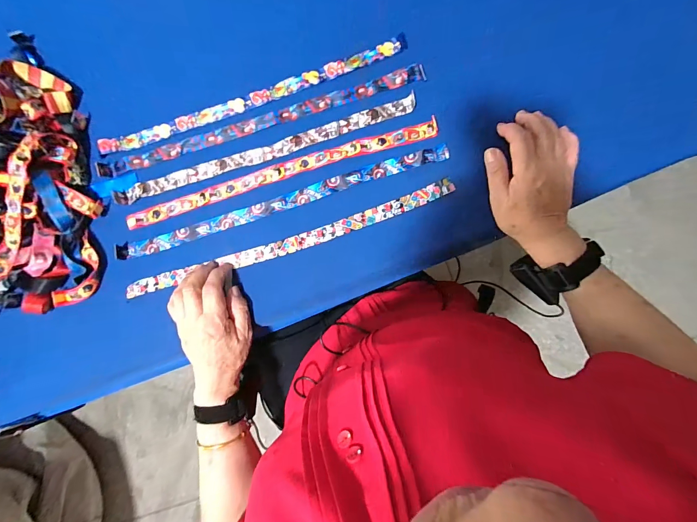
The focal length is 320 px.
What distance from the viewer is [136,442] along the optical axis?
1128 millimetres

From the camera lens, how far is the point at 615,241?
1494 millimetres

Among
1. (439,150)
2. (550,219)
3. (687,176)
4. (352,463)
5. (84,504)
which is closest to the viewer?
(352,463)

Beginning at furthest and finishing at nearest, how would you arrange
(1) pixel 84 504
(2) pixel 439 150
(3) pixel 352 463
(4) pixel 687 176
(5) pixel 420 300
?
(4) pixel 687 176, (1) pixel 84 504, (5) pixel 420 300, (2) pixel 439 150, (3) pixel 352 463

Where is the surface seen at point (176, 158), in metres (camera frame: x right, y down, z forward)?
(-0.236, -0.141, 0.443)

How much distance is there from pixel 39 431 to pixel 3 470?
0.457ft

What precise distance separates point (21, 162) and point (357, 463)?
1.671 ft

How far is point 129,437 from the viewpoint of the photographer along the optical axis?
3.674ft

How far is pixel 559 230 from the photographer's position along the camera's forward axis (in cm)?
38.5

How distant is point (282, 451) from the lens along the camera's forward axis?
26.6 centimetres

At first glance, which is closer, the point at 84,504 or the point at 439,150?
the point at 439,150

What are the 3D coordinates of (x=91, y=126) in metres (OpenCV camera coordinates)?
(-0.354, -0.185, 0.443)

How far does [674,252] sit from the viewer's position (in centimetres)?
134.2

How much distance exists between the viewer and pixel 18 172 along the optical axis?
395 millimetres

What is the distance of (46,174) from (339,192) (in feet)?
1.233

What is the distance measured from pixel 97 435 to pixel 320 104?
1.420 metres

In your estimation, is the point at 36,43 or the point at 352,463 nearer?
the point at 352,463

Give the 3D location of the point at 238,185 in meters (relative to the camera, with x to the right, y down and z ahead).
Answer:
(-0.149, -0.102, 0.436)

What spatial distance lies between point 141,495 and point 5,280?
1095 mm

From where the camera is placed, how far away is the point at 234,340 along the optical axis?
0.401 m

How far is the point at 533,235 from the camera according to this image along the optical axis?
0.385 meters

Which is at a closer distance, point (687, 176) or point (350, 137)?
point (350, 137)

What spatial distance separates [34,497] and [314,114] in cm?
137.8
